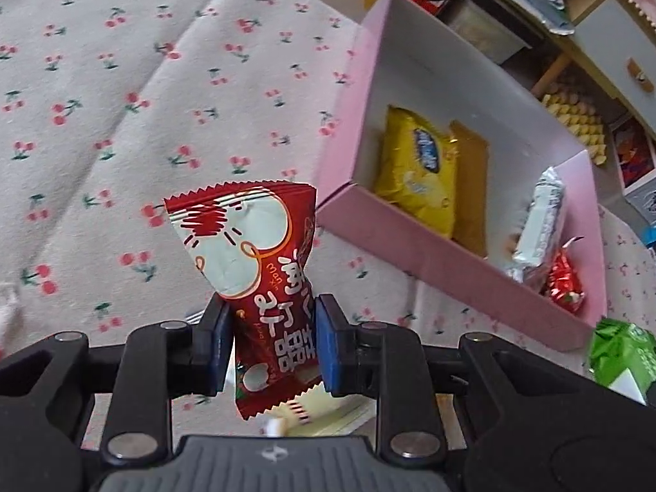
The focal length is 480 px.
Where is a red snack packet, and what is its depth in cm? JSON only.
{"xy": [258, 265], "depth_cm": 13.3}
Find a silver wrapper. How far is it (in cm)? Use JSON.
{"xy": [544, 230], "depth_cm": 31.3}
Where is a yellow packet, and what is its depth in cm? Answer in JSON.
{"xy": [419, 169], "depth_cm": 28.1}
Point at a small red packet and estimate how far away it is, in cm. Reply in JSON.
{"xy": [565, 279], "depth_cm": 30.3}
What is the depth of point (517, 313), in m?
0.280
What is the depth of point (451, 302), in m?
0.284
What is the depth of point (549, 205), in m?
0.331
